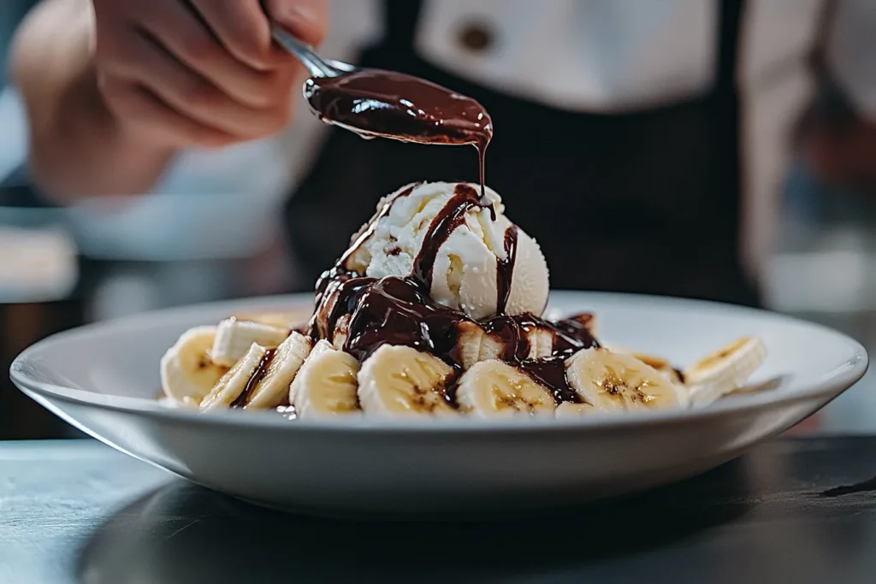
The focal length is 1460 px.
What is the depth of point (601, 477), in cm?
34.0
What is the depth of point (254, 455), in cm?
33.3
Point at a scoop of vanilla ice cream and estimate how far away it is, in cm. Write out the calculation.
Position in the image: (457, 252)
Opposite edges: (375, 224), (547, 287)
Apparent size = √((547 - 375)² + (287 - 224)²) = 183 px
Physical size ≈ 5.6 cm
Distance from the camera = focal length × physical size / apparent size = 1460 × 5.6 / 183 = 44.7 cm
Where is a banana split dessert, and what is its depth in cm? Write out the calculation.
Position in the image: (436, 331)
Opposite edges: (186, 331), (760, 344)
Apparent size = √((760 - 186)² + (344 - 331)²) = 574 px
Physical size ≈ 16.9 cm
Distance from the camera = focal length × physical size / apparent size = 1460 × 16.9 / 574 = 43.0 cm
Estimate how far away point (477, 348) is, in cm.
42.0
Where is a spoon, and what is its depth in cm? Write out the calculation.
Position in the image: (388, 103)
Opposite edges: (275, 39), (489, 139)
Apparent size = √((489 - 275)² + (139 - 39)²) = 236 px
Physical size ≈ 7.1 cm
Distance from the camera = focal length × physical size / apparent size = 1460 × 7.1 / 236 = 43.9 cm
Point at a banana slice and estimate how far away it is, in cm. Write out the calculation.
Position in the image: (620, 381)
Opposite edges: (566, 367), (686, 399)
Apparent size = √((686 - 566)² + (399 - 367)²) = 124 px
Physical size ≈ 3.6 cm
Distance from the camera = focal length × physical size / apparent size = 1460 × 3.6 / 124 = 42.4 cm
